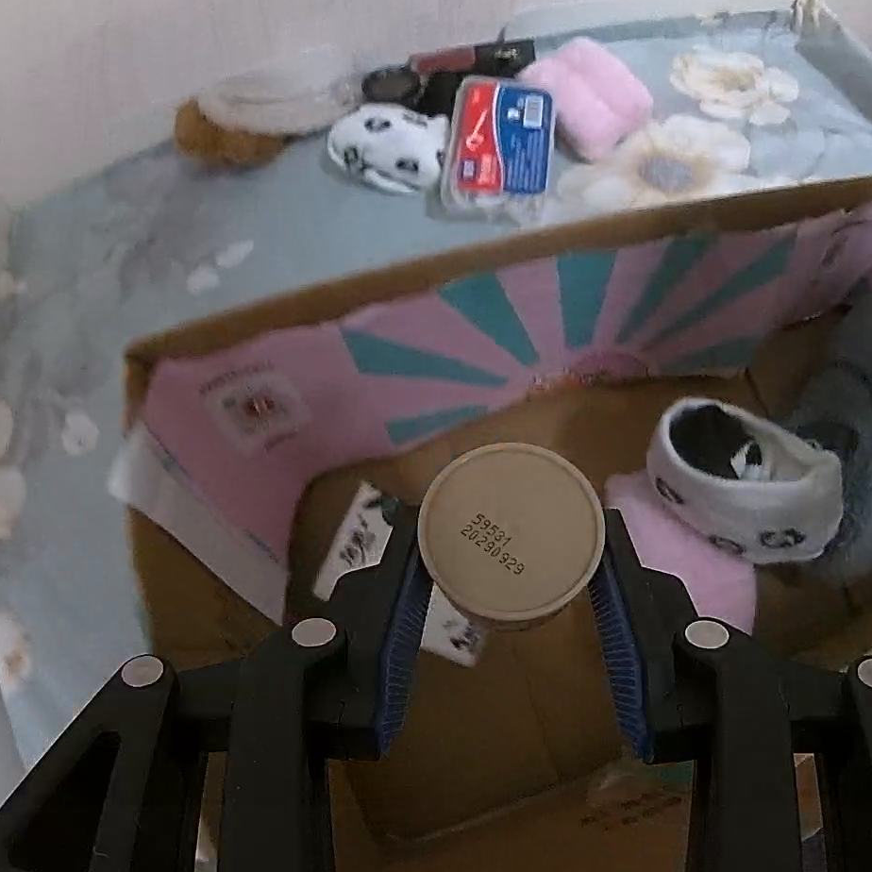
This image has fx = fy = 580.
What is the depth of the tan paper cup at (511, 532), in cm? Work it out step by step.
Physical span ≈ 3.4 cm
Edge pixels: (437, 586), (586, 478)
Apparent span = √((586 - 437)² + (586 - 478)²) = 184 px
Depth = focal length · physical span / apparent span = 580 · 3.4 / 184 = 10.7 cm
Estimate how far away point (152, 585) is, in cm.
11.9
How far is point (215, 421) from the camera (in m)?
0.166
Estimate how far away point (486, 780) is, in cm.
18.6
